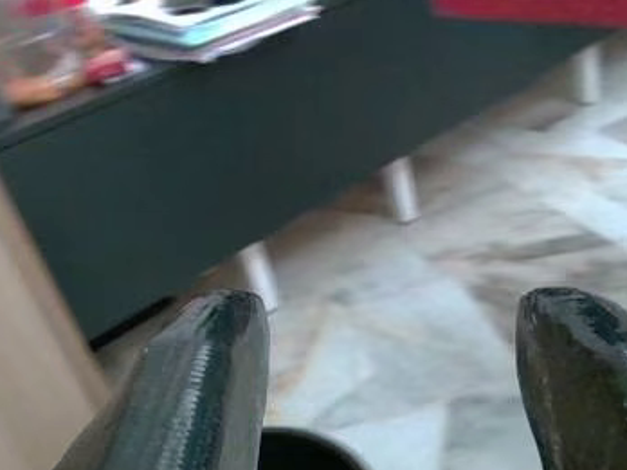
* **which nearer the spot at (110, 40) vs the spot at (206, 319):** The spot at (206, 319)
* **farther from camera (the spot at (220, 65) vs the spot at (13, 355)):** The spot at (220, 65)
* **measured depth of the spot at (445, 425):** 108.7 centimeters
